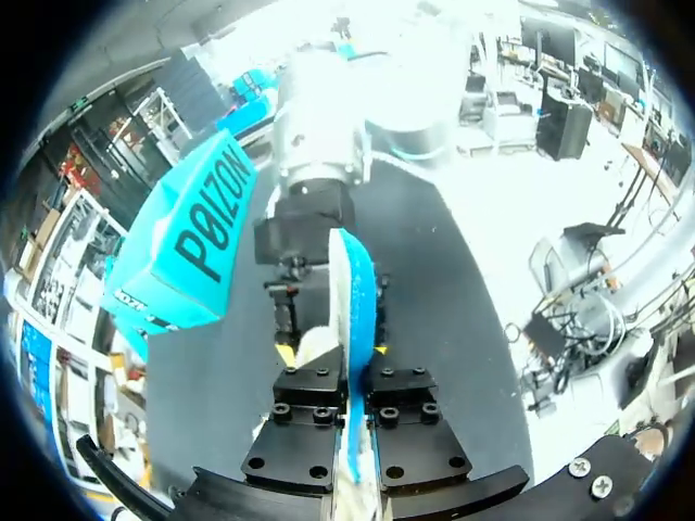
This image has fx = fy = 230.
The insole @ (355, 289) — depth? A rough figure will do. Depth: 10 cm.
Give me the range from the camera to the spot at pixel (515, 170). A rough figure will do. Its depth is about 124 cm.
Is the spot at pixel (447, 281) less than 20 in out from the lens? yes
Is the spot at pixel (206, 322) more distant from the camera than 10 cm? yes
